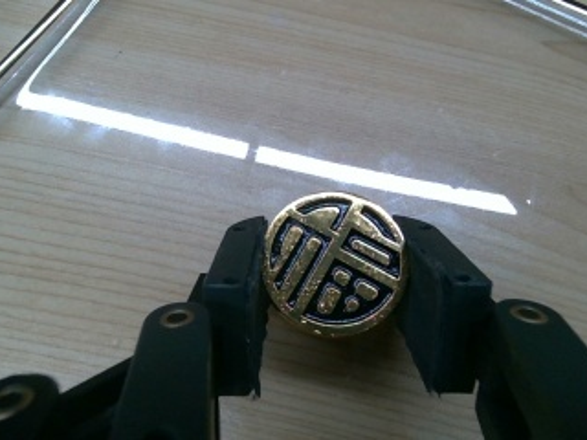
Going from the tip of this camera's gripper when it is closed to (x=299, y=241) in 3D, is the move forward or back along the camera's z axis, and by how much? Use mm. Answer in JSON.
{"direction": "back", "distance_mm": 26}

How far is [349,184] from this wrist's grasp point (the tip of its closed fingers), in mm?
24

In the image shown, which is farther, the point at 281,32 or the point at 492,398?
the point at 281,32

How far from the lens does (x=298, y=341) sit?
0.365 ft

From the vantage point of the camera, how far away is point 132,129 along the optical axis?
131 mm

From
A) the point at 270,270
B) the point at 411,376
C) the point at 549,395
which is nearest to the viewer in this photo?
the point at 549,395

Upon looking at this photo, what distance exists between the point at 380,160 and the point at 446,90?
36mm

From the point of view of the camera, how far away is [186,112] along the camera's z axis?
0.434 ft

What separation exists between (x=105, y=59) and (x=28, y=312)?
8.7cm

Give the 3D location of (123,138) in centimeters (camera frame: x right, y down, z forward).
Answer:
(-5.5, -2.7, 12.9)

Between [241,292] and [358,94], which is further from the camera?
[358,94]

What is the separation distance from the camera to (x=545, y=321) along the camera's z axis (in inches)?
2.56

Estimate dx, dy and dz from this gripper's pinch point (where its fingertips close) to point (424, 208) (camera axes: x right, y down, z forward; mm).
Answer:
(32, -10, 11)

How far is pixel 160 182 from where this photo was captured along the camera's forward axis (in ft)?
0.410

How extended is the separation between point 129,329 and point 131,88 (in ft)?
0.260

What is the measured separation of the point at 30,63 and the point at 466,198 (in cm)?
15.4

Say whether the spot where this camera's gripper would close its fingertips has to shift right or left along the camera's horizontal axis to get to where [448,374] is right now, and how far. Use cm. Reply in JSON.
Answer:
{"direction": "right", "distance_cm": 1.9}

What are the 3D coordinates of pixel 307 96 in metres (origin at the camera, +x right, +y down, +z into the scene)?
(0.005, -0.042, 0.135)

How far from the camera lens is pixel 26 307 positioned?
0.371ft

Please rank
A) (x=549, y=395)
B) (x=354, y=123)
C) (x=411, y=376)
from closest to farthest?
(x=549, y=395) → (x=411, y=376) → (x=354, y=123)

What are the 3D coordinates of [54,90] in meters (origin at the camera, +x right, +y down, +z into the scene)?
(-0.081, -0.044, 0.135)

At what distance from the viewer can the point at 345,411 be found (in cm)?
10.6

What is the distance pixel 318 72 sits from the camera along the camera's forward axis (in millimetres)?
138

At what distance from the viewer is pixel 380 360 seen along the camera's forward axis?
0.110 meters

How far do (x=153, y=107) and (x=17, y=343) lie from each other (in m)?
0.081

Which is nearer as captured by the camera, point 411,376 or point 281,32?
point 411,376

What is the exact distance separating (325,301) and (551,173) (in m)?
0.094
